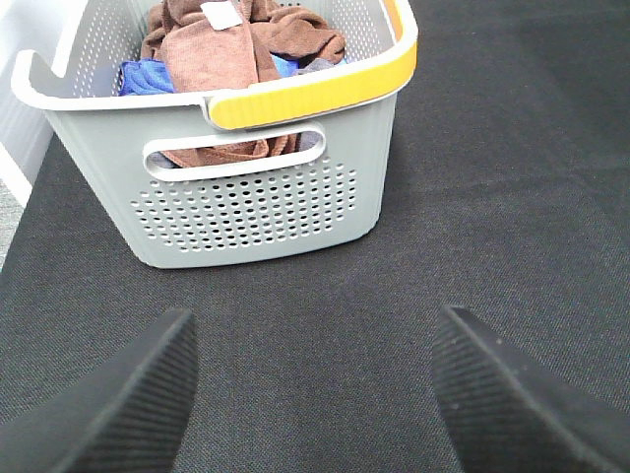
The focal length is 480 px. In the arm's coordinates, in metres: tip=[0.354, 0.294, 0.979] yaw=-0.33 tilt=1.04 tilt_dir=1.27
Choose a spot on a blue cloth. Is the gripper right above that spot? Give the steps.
Blue cloth: at (143, 78)
Going straight down, the gripper lands: below the image
Gap right in the image ~ -0.174 m
Gap up in the image ~ 0.363 m
Image right, in the arm's axes = (cos(yaw), sin(yaw)) = (cos(-0.33), sin(-0.33)) = (0.946, -0.324)
Image up, in the arm's axes = (-sin(yaw), cos(yaw)) = (0.324, 0.946)
Move = gap right * image right + gap up * image up = -0.174 * (0.946, -0.324) + 0.363 * (0.324, 0.946) = (-0.047, 0.400) m
Goal = tip + move = (0.354, 0.294) + (-0.047, 0.400) = (0.307, 0.694) m
Length of the move = sqrt((-0.047)**2 + 0.400**2) = 0.403 m
Lined up (within 0.02 m)? 0.403 >= 0.02, so no
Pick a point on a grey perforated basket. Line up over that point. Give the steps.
Grey perforated basket: at (247, 211)
Going straight down, the gripper lands: below the image
Gap right in the image ~ -0.055 m
Gap up in the image ~ 0.185 m
Image right, in the arm's axes = (cos(yaw), sin(yaw)) = (cos(-0.33), sin(-0.33)) = (0.946, -0.324)
Image up, in the arm's axes = (-sin(yaw), cos(yaw)) = (0.324, 0.946)
Move = gap right * image right + gap up * image up = -0.055 * (0.946, -0.324) + 0.185 * (0.324, 0.946) = (0.008, 0.193) m
Goal = tip + move = (0.354, 0.294) + (0.008, 0.193) = (0.362, 0.487) m
Length of the move = sqrt(0.008**2 + 0.193**2) = 0.193 m
Already lined up (within 0.02 m)? 0.193 >= 0.02, so no
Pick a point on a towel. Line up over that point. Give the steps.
Towel: at (212, 54)
Going straight down, the gripper lands: below the image
Gap right in the image ~ -0.098 m
Gap up in the image ~ 0.355 m
Image right, in the arm's axes = (cos(yaw), sin(yaw)) = (cos(-0.33), sin(-0.33)) = (0.946, -0.324)
Image up, in the arm's axes = (-sin(yaw), cos(yaw)) = (0.324, 0.946)
Move = gap right * image right + gap up * image up = -0.098 * (0.946, -0.324) + 0.355 * (0.324, 0.946) = (0.022, 0.368) m
Goal = tip + move = (0.354, 0.294) + (0.022, 0.368) = (0.376, 0.662) m
Length of the move = sqrt(0.022**2 + 0.368**2) = 0.369 m
Already lined up (within 0.02 m)? 0.369 >= 0.02, so no
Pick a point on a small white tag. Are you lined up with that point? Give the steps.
Small white tag: at (221, 16)
Going straight down, the gripper lands: below the image
Gap right in the image ~ -0.092 m
Gap up in the image ~ 0.401 m
Image right, in the arm's axes = (cos(yaw), sin(yaw)) = (cos(-0.33), sin(-0.33)) = (0.946, -0.324)
Image up, in the arm's axes = (-sin(yaw), cos(yaw)) = (0.324, 0.946)
Move = gap right * image right + gap up * image up = -0.092 * (0.946, -0.324) + 0.401 * (0.324, 0.946) = (0.043, 0.409) m
Goal = tip + move = (0.354, 0.294) + (0.043, 0.409) = (0.397, 0.703) m
Length of the move = sqrt(0.043**2 + 0.409**2) = 0.411 m
Lined up (within 0.02 m)? 0.411 >= 0.02, so no
